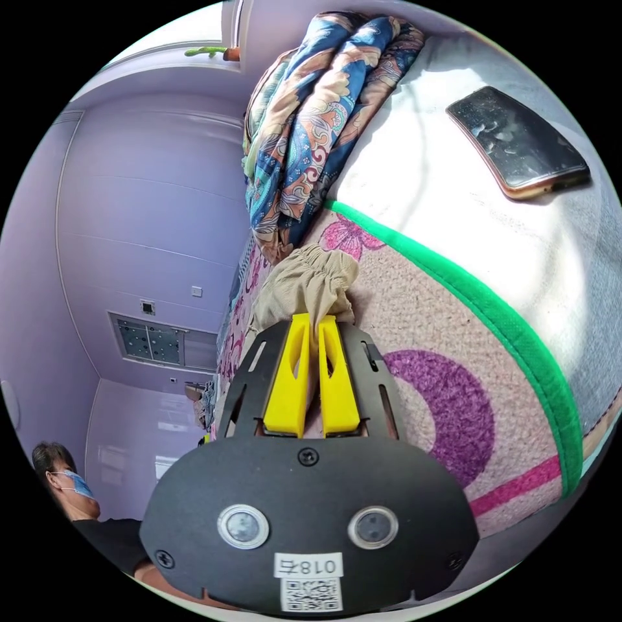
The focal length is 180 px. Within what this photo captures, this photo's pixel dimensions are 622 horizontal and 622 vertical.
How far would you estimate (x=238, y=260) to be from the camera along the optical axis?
1.513 m

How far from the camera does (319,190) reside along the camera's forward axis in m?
0.251

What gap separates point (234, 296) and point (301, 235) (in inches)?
43.65

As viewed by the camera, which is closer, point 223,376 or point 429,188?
point 429,188

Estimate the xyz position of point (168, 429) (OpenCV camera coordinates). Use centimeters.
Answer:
(-231.3, 180.8, 202.0)

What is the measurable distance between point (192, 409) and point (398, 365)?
3577 mm

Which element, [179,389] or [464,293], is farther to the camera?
[179,389]

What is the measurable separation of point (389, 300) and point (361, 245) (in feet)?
0.265

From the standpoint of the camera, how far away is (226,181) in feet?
3.491

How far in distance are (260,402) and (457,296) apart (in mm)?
125

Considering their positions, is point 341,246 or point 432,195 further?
point 341,246

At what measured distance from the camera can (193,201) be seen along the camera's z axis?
1068 mm

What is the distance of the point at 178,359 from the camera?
2138mm

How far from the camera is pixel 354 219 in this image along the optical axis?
0.207 m

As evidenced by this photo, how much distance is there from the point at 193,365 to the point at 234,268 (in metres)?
1.713

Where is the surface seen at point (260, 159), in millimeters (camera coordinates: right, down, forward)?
(-86, -260, 229)

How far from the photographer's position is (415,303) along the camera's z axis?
123mm

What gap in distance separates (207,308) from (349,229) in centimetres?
191.9

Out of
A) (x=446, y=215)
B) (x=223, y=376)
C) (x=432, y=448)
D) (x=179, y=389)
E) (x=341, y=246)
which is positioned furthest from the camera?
(x=179, y=389)

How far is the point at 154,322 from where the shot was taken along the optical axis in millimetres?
1640

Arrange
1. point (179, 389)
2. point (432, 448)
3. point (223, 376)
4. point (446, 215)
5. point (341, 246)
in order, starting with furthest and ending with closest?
point (179, 389)
point (223, 376)
point (341, 246)
point (446, 215)
point (432, 448)

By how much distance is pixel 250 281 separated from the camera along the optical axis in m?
0.752

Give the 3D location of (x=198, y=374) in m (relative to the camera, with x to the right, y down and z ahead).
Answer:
(-1.744, 0.877, 2.391)
